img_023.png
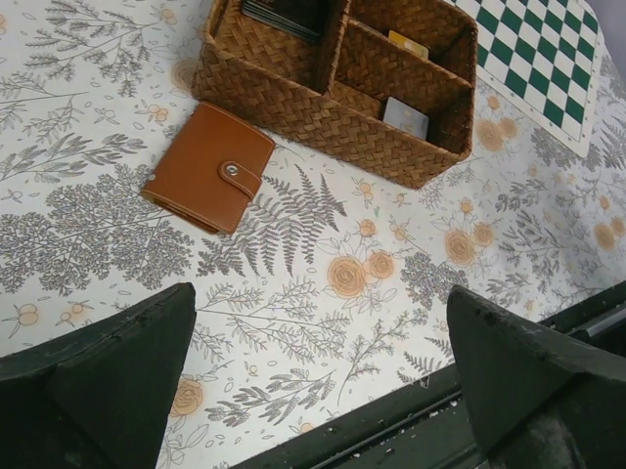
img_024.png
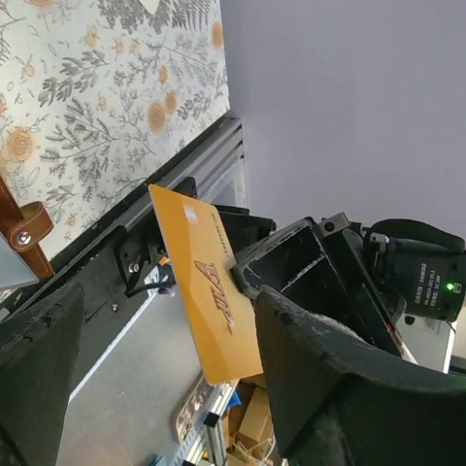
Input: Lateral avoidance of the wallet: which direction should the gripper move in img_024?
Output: Right.
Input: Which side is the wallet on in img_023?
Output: Left.
